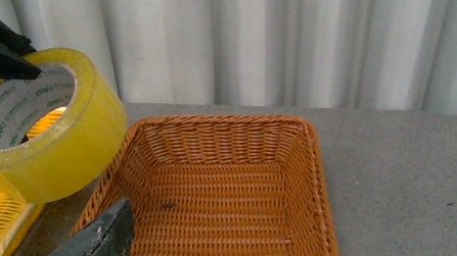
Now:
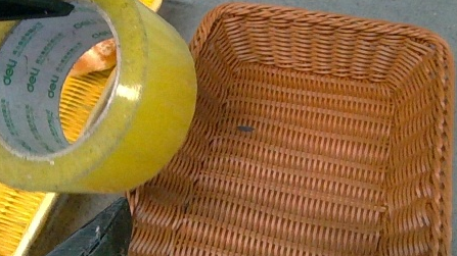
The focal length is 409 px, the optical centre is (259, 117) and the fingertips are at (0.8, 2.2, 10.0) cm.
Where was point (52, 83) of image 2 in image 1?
[13, 138]
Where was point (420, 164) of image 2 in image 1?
[307, 205]
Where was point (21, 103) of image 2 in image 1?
out of view
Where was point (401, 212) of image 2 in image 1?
[300, 239]
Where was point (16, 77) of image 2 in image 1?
out of view
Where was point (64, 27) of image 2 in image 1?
[29, 93]
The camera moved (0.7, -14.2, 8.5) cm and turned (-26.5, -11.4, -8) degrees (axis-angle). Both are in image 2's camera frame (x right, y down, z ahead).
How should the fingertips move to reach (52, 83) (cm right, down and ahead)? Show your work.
Same point in image 1: (13, 138)
Lens distortion: small
Without the rotation = (13, 138) rotated by (26.5, 11.4, 8) degrees = (108, -84)
Disparity in y = -84 − 83 = -167 px
Pixels from centre = -84 − 117 = -201 px
Depth = (focal length × move down − pixels from centre × move ahead) / disparity = (409 × (-14.2) − (-201) × 8.5) / (-167) = (-5807.8 − (-1708.5)) / (-167) = -4099.3 / (-167) = 24.5 cm
Right of the camera = (x − centre x) × depth / focal length = (52 − 259) × 24.5 / 409 = -12.4 cm
Down from the camera = (y − centre y) × depth / focal length = (83 − 117) × 24.5 / 409 = -2.0 cm
Offset = (right, down, depth) − fingertips = (-12.4, -2.0, 24.5) − (0.8, 2.2, 10.0) = (-13.2, -4.2, 14.5) cm
Between the fingers? no
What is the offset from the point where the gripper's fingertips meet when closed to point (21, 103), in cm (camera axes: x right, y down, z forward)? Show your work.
Same point in image 1: out of view, so can't triangulate
Depth ≈ 21.6 cm
Right of the camera = (x − centre x) × depth / focal length = (21 − 259) × 21.6 / 409 = -12.6 cm
Down from the camera = (y − centre y) × depth / focal length = (103 − 117) × 21.6 / 409 = -0.7 cm
Offset = (right, down, depth) − fingertips = (-12.6, -0.7, 21.6) − (0.8, 2.2, 10.0) = (-13.4, -2.9, 11.6) cm
Between the fingers? no
